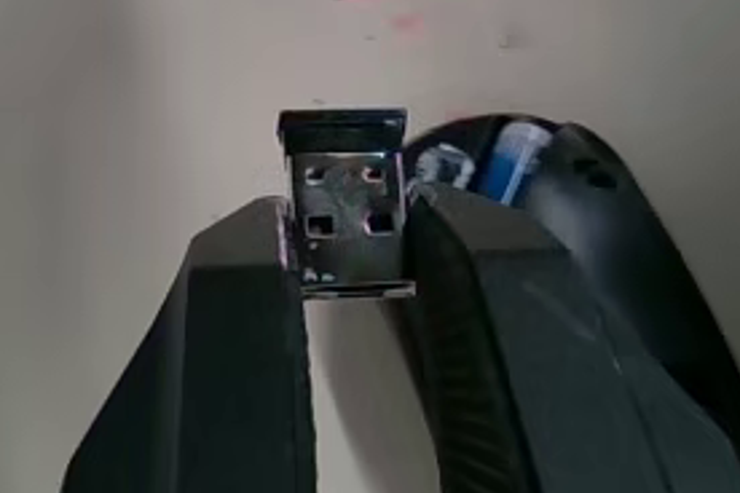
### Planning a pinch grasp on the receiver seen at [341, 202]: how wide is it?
0.4 inches

